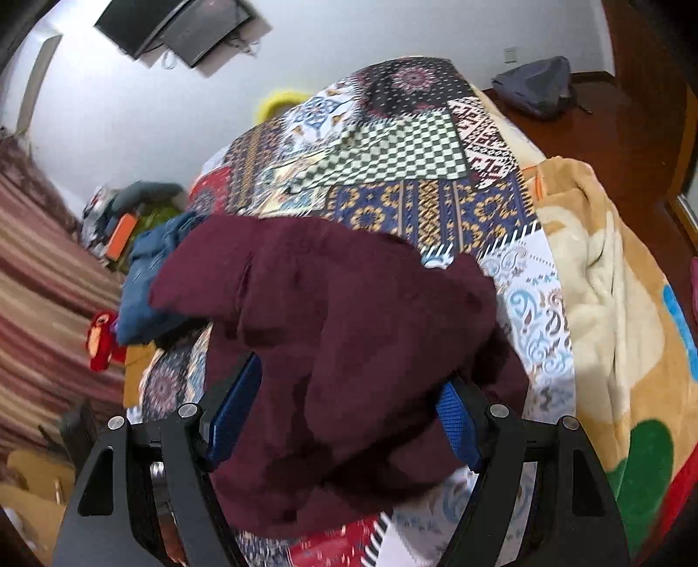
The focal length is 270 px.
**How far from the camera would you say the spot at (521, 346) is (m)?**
0.143 meters

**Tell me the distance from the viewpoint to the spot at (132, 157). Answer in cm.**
116.1 centimeters

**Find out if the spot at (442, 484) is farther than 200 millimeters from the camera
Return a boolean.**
false

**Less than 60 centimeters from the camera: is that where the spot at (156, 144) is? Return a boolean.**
false

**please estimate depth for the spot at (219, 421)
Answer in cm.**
6.8 centimeters

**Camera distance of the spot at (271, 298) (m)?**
0.152 meters

